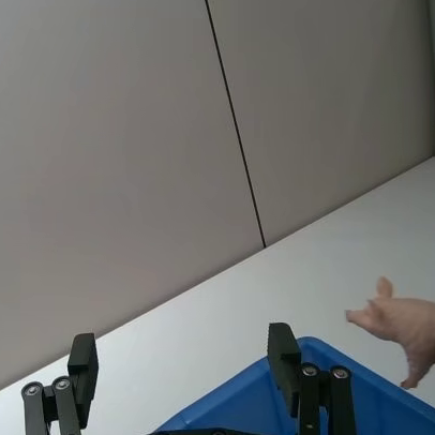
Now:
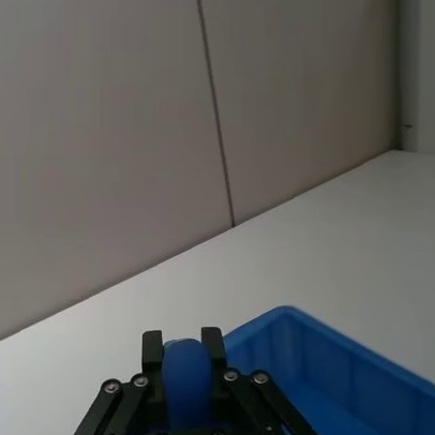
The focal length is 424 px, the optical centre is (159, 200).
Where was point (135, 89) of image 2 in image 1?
[153, 118]
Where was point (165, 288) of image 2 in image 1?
[194, 315]
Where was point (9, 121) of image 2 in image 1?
[31, 160]
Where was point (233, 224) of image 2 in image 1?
[264, 245]
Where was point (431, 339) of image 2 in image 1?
out of view
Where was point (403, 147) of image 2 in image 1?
out of view
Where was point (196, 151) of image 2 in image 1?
[220, 174]
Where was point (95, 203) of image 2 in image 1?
[121, 232]
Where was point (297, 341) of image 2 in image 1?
hidden
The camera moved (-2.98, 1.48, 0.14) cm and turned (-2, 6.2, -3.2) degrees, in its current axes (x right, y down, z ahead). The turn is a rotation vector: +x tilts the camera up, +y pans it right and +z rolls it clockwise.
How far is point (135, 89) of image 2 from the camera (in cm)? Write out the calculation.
Match in image 1: (153, 118)
Lens distortion: small
Without the rotation = (153, 118) rotated by (2, -6.2, 3.2) degrees = (112, 100)
Parallax in x = 112 - 135 = -23 px
Pixels from centre = 112 - 159 = -47 px
Depth = (focal length · move right - pixels from centre · move ahead) / parallax = (424 · (-2.98) - (-47) · 0.14) / (-23) = (-1263.52 - (-6.58)) / (-23) = -1256.94 / (-23) = 54.6 cm
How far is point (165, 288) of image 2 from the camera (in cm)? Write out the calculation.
Match in image 1: (194, 315)
Lens distortion: small
Without the rotation = (194, 315) rotated by (2, -6.2, 3.2) degrees = (142, 299)
Parallax in x = 142 - 165 = -23 px
Pixels from centre = 142 - 159 = -17 px
Depth = (focal length · move right - pixels from centre · move ahead) / parallax = (424 · (-2.98) - (-17) · 0.14) / (-23) = (-1263.52 - (-2.38)) / (-23) = -1261.14 / (-23) = 54.8 cm
